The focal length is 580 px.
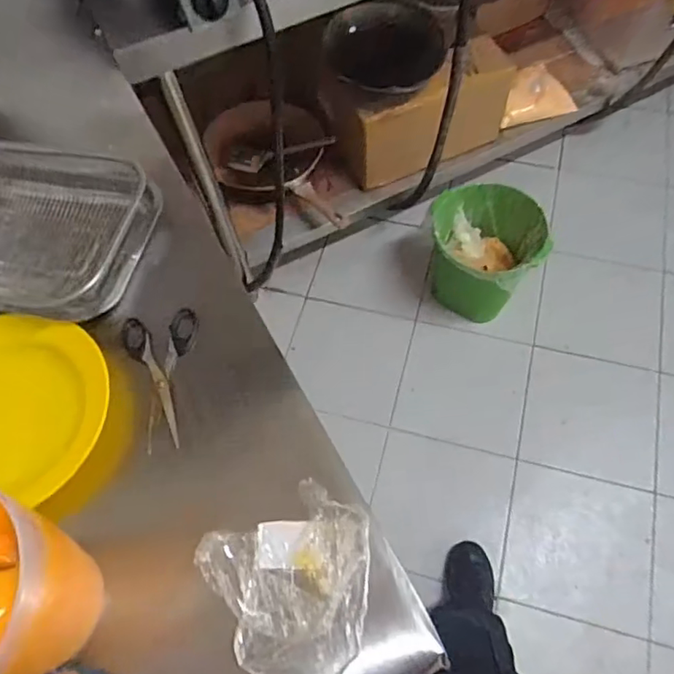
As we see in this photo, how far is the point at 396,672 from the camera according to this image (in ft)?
1.529

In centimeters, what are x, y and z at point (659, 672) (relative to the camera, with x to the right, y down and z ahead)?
(62.1, 64.5, 110.8)

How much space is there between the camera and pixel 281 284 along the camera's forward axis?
1.524m

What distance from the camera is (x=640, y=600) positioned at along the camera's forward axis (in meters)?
1.188

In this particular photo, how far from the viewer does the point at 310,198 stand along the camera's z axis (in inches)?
54.94

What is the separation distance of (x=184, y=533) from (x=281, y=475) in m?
0.101

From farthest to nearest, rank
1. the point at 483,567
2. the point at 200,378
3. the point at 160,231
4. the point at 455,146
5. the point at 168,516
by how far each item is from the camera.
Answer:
1. the point at 455,146
2. the point at 483,567
3. the point at 160,231
4. the point at 200,378
5. the point at 168,516

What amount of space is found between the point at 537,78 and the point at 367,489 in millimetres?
1152

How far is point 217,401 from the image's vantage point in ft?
1.895

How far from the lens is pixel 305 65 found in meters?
1.381

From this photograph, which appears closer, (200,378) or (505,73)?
(200,378)

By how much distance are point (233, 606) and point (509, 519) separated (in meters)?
0.907

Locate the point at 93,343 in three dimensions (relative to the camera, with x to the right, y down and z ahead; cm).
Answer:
(-24.5, 0.6, 57.9)

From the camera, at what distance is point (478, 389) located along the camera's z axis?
1.410 meters

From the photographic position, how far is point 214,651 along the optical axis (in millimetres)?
476

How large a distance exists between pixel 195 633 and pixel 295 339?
1052 millimetres

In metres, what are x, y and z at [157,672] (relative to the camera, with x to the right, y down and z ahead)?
(-0.148, 0.278, 0.477)

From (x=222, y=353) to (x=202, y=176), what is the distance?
0.659 m

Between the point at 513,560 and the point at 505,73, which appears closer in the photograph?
the point at 513,560

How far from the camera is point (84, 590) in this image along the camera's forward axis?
0.455m

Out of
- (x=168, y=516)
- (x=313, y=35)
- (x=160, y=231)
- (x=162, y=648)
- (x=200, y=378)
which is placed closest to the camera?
(x=162, y=648)

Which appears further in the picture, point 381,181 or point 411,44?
point 381,181

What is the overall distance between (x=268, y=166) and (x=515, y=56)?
73.7cm
